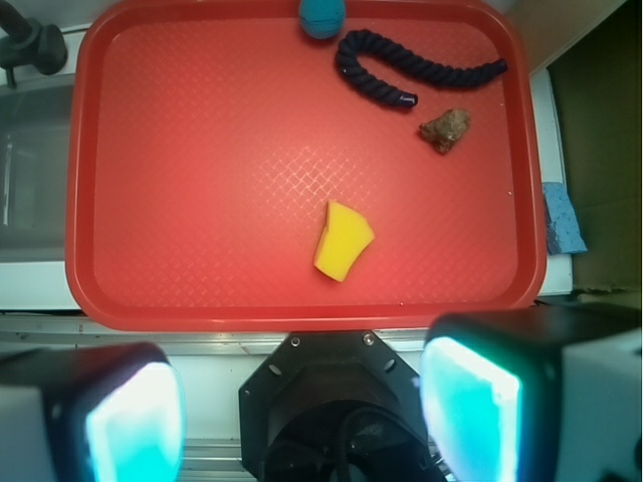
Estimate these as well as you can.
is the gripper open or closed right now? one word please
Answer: open
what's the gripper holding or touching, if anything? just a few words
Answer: nothing at all
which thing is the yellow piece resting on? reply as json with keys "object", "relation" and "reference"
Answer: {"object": "yellow piece", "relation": "on", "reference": "red tray"}
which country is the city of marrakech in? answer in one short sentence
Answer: marrakech is in morocco.
Can you tell how far the red tray at (529, 201) is from the camera (inches)? Round it.
Answer: Around 11 inches.
